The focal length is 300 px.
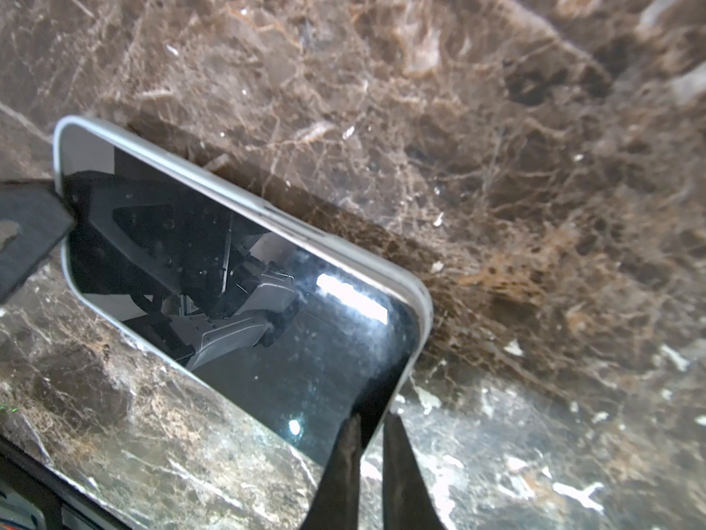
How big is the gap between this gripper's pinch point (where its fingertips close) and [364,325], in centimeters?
3.4

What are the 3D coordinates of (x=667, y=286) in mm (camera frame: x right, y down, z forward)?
(82, 5, 71)

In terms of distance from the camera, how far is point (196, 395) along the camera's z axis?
5.80 inches

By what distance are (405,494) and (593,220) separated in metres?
0.077

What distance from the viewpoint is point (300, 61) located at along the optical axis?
89mm

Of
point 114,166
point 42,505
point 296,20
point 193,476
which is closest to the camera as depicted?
point 296,20

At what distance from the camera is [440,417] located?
0.104 metres

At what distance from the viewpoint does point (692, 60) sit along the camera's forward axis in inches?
2.34

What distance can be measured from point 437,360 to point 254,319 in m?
0.063

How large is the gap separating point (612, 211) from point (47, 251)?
0.619 feet

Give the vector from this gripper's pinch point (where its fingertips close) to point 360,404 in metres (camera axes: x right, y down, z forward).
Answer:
(-0.003, -0.008, 0.000)

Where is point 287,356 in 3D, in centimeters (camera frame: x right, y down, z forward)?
(-2.2, 2.9, 10.1)

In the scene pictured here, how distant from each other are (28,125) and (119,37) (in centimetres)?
6.6

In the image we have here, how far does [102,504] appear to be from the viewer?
0.696 feet

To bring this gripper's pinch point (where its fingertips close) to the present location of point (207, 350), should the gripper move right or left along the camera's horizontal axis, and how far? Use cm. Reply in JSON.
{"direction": "left", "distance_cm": 6.1}

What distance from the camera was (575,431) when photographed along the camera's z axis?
0.089 metres

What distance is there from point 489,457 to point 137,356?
0.164 metres

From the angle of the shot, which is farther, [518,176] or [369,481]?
[369,481]

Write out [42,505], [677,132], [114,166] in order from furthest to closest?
[42,505] → [114,166] → [677,132]

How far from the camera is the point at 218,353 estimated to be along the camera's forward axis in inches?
4.53

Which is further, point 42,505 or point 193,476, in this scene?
point 42,505

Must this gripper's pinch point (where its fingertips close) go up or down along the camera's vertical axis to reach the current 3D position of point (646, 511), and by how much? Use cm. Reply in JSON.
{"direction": "down", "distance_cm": 2.3}

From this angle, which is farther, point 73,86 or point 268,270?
point 73,86

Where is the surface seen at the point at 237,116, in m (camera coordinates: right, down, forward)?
(-0.038, -0.046, 0.101)

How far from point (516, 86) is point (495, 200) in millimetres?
27

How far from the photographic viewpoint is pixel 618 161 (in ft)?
0.224

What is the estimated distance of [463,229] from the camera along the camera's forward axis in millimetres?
85
